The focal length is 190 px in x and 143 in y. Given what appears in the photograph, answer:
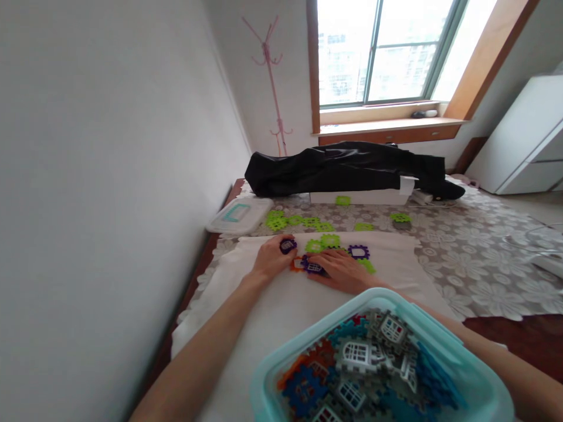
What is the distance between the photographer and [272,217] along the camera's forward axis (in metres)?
0.669

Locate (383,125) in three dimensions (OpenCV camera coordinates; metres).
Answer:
(1.112, -1.247, 1.895)

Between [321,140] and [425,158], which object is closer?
[425,158]

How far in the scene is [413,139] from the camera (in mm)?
1741

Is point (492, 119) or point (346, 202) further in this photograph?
point (492, 119)

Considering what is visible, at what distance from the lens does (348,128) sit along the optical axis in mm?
1852

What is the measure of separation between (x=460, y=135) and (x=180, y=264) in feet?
9.159

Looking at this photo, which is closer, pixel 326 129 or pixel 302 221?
pixel 302 221

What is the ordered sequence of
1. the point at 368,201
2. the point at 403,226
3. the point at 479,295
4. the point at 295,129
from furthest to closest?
the point at 295,129 → the point at 368,201 → the point at 403,226 → the point at 479,295

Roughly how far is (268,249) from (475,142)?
2852 mm

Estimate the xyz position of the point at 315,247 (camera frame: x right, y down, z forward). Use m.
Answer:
(0.095, 0.134, 0.512)

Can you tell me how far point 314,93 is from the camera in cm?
144.3

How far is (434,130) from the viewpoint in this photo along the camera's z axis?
1.721 m

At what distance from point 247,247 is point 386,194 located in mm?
527

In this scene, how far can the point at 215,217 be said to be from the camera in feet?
2.339

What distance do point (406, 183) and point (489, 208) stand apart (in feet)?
1.202

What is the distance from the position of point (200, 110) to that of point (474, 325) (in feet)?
3.916

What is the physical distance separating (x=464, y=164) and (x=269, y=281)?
117.48 inches

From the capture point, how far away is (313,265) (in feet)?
1.505

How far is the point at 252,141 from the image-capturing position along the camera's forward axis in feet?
5.350

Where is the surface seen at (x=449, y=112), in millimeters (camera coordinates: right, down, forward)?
(1852, -1442, 1820)

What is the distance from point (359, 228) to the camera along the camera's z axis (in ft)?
1.848

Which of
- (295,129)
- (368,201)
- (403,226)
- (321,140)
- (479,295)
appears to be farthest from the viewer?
(321,140)
